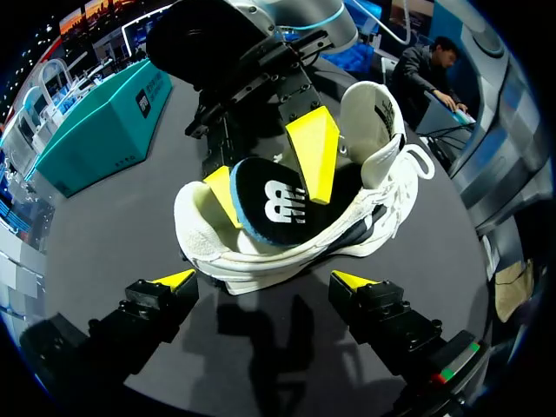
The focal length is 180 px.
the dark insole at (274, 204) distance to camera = 98 mm.
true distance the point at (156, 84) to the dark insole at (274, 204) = 474 mm.
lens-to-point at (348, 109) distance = 104 mm.
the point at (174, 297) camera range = 69 mm.
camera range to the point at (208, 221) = 102 mm.
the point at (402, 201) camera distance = 166 mm.
